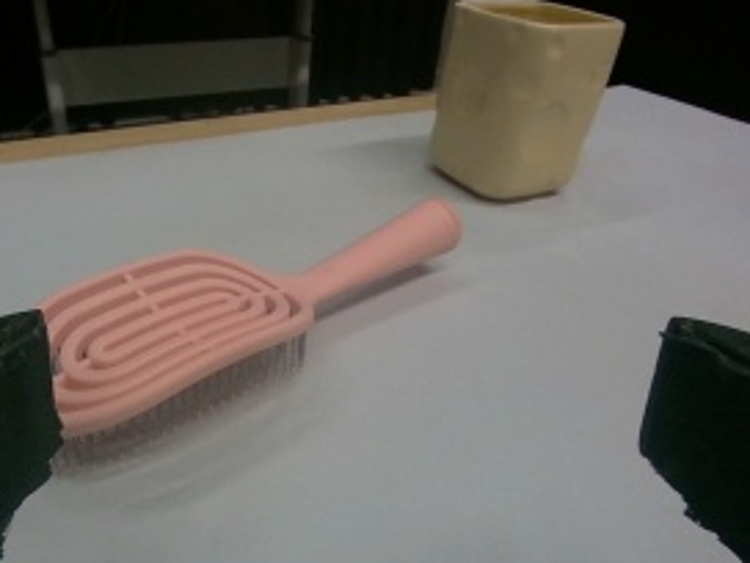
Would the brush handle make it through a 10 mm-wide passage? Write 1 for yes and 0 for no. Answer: 0
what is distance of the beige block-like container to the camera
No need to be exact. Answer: approx. 345 mm
